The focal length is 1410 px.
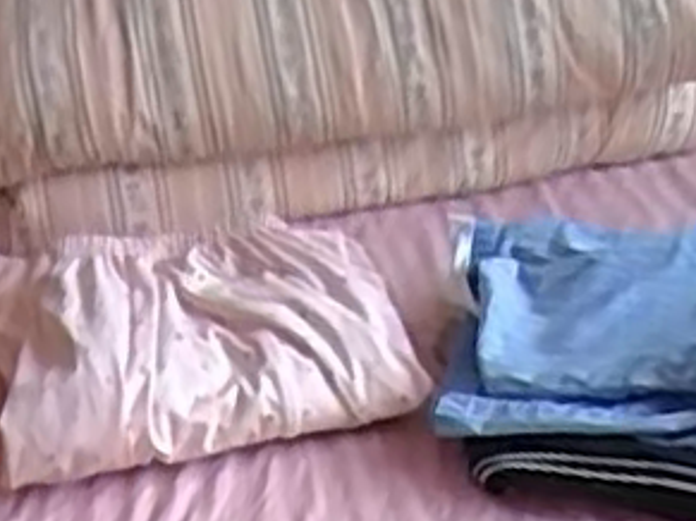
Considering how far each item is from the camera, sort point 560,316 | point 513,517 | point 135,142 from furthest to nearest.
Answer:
point 135,142
point 560,316
point 513,517

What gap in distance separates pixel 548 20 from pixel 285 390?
1.325 ft

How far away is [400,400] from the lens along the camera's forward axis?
0.916 m

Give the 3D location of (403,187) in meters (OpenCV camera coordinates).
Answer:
(0.045, -0.060, 1.164)

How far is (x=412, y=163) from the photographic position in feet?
3.790

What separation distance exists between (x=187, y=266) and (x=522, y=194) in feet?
1.175

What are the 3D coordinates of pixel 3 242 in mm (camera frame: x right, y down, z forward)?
(-293, -15, 1184)

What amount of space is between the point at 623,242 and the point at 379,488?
0.815 feet

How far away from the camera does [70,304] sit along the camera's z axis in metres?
0.945

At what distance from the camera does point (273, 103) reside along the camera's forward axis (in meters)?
1.144

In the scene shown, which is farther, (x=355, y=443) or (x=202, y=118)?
(x=202, y=118)

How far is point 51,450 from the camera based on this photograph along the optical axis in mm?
849

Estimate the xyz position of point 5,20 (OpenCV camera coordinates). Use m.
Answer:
(-0.280, -0.197, 1.135)

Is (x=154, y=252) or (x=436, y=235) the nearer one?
(x=154, y=252)

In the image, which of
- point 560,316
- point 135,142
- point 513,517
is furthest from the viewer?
point 135,142

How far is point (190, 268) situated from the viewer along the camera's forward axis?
98.8cm

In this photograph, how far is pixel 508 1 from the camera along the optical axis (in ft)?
3.847

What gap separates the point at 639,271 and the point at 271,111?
0.363 m

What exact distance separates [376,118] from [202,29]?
16.1cm

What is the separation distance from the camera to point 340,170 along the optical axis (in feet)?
3.864

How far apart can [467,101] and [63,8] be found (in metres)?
0.345

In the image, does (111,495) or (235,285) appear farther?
(235,285)

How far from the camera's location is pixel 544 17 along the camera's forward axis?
1.119 metres
